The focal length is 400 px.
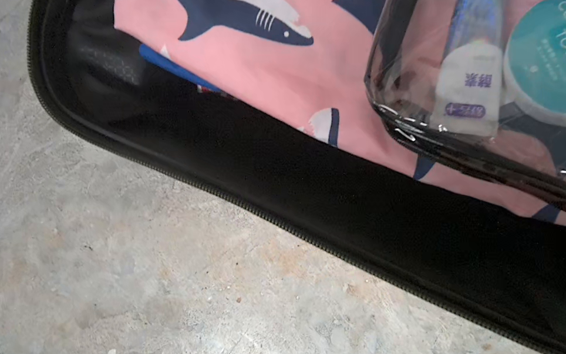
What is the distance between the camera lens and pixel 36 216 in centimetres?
39.6

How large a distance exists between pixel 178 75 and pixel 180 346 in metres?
0.194

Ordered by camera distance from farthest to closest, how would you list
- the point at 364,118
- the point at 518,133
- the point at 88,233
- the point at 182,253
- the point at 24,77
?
the point at 24,77, the point at 88,233, the point at 182,253, the point at 364,118, the point at 518,133

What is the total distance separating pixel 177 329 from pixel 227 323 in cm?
4.4

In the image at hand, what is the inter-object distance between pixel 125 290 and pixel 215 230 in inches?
3.64

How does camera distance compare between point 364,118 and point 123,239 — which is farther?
point 123,239

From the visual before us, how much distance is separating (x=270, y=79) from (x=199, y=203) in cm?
13.9

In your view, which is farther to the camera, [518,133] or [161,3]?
[161,3]

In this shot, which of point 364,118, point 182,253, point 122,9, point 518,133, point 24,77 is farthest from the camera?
point 24,77

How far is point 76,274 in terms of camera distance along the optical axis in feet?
1.217

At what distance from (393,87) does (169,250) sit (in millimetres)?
225

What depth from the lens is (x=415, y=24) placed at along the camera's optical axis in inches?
8.29

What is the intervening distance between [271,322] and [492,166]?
199mm

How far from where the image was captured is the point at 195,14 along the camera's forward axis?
0.762 ft

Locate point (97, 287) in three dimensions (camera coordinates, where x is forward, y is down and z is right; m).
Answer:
(0.361, 0.086, -0.155)

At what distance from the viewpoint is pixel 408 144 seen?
19.4 cm

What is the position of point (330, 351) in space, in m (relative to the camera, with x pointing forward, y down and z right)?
(0.285, 0.115, 0.036)

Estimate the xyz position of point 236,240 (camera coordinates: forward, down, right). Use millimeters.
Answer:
(321, 46, -34)

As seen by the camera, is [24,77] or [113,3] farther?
[24,77]

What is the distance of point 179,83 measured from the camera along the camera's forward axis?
288mm

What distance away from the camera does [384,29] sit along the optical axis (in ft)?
0.653

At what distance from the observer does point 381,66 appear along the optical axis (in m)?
0.200

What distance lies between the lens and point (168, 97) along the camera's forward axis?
28.5 centimetres
